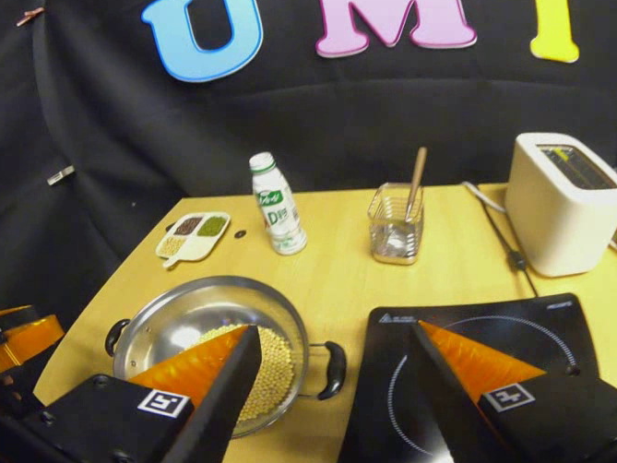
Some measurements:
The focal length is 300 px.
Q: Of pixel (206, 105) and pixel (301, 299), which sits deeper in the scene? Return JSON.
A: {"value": "pixel (206, 105)"}
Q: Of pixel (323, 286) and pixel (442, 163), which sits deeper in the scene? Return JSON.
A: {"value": "pixel (442, 163)"}
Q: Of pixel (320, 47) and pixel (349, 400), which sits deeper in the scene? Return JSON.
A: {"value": "pixel (320, 47)"}
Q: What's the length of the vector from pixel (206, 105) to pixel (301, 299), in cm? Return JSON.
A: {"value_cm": 61.6}
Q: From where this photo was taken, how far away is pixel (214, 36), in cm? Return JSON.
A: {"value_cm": 56.3}
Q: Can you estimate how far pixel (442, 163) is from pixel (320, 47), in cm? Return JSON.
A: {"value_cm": 46.9}
